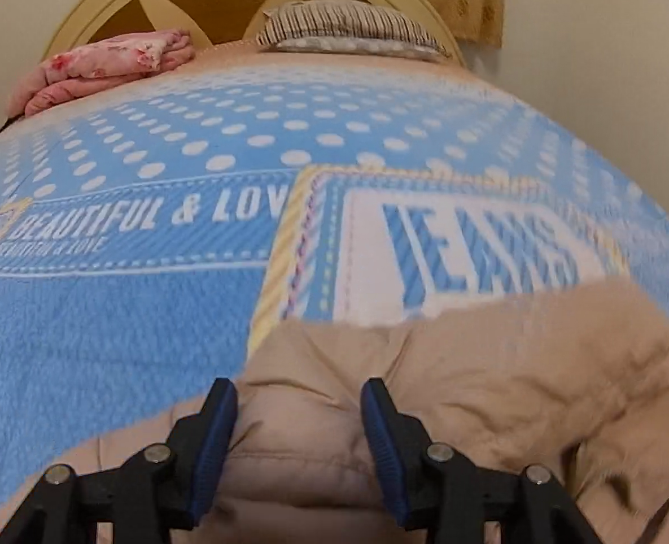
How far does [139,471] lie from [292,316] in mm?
133

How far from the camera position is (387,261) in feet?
0.74

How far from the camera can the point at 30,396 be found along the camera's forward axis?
0.13 m

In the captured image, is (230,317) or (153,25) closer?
(230,317)

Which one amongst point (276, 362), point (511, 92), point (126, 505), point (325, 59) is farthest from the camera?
point (511, 92)

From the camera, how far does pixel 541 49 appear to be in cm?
120.8

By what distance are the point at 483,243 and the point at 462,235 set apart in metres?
0.02

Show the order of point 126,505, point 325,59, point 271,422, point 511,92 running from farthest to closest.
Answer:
1. point 511,92
2. point 325,59
3. point 271,422
4. point 126,505

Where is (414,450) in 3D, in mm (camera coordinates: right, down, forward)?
(21, 43, 75)

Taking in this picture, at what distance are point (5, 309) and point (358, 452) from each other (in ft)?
0.84

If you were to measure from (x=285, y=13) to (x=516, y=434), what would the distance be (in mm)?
1237

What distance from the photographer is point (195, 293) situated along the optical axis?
0.19 metres

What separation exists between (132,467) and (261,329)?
122 mm

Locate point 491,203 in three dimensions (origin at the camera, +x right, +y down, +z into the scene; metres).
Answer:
(0.149, -0.066, 0.299)

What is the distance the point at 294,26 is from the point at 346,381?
3.711ft

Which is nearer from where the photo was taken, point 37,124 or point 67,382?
point 67,382

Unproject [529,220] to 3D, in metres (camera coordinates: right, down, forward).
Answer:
(0.184, -0.051, 0.286)

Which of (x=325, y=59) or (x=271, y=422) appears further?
(x=325, y=59)

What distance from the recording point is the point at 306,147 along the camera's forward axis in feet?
1.14

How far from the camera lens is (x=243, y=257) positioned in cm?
21.9

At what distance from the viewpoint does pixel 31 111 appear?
625 mm

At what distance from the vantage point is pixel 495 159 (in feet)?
1.25

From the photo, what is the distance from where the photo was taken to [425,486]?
6.6 cm
